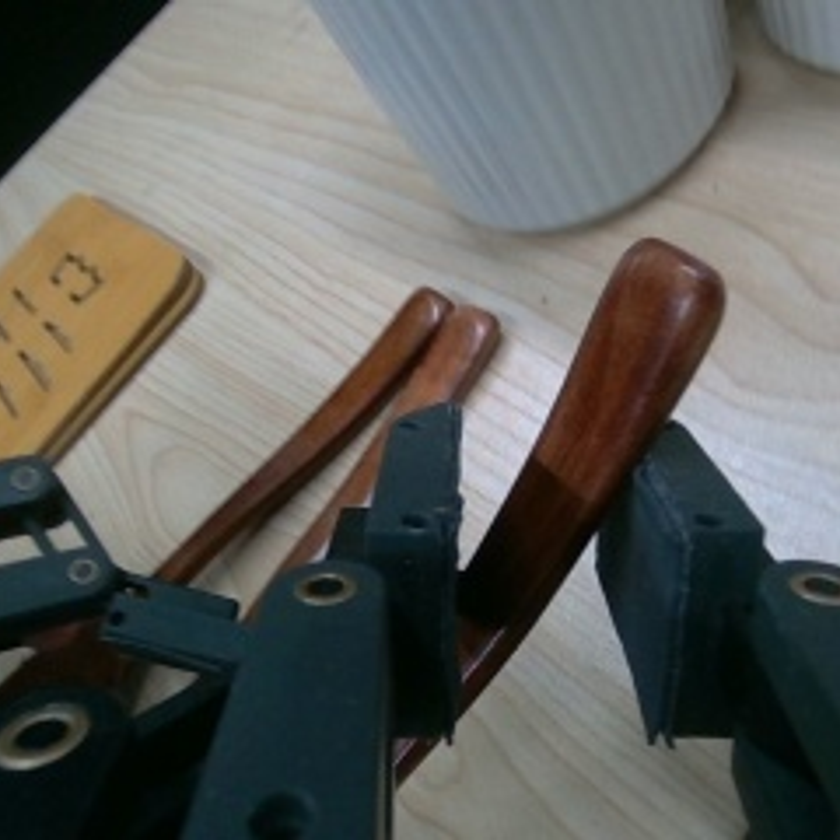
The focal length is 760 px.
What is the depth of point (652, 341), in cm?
7.9
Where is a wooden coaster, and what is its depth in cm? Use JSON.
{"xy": [85, 302], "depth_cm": 29.1}
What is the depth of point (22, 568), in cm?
13.8
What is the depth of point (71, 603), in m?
0.138
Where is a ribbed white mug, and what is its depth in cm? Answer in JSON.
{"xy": [547, 96], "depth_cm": 15.9}
